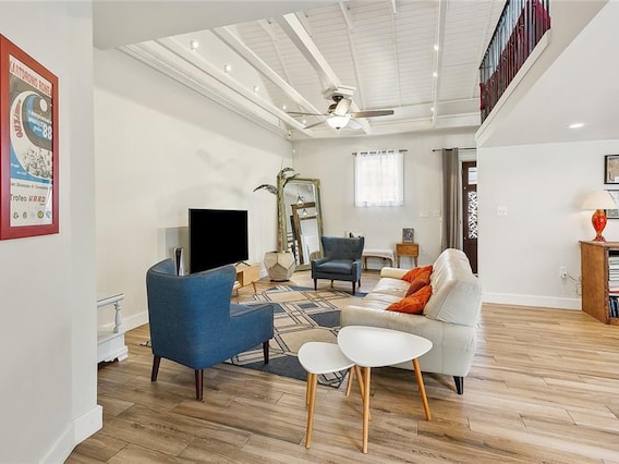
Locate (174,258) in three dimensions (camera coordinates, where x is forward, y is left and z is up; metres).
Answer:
(4.19, 1.70, -0.33)

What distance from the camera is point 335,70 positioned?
5850 mm

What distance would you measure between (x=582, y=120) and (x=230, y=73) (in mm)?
4630

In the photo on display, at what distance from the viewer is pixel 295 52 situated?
218 inches

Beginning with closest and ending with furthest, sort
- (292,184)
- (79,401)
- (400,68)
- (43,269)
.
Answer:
(43,269) → (79,401) → (400,68) → (292,184)

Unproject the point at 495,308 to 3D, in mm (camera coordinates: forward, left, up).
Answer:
(4460, -2469, -1021)

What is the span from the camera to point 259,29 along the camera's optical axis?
5.13m

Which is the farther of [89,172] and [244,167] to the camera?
[244,167]

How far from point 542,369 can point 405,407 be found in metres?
1.36

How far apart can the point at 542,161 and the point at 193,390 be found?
496 centimetres

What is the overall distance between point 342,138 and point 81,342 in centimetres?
662

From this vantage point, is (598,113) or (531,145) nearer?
(598,113)

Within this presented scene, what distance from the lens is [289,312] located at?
427cm

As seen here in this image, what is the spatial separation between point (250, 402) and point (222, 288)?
2.59 feet

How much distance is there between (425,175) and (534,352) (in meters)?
4.60

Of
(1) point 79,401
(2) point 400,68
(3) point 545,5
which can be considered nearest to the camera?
(1) point 79,401

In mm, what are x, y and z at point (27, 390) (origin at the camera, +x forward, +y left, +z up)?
(1447, 1230, -691)

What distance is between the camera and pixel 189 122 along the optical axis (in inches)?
180

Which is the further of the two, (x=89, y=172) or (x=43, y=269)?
(x=89, y=172)

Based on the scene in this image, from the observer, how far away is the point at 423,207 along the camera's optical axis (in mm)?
7072

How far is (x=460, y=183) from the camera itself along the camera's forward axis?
672 centimetres

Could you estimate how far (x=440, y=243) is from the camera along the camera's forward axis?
22.8 feet

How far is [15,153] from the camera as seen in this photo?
1.37 meters
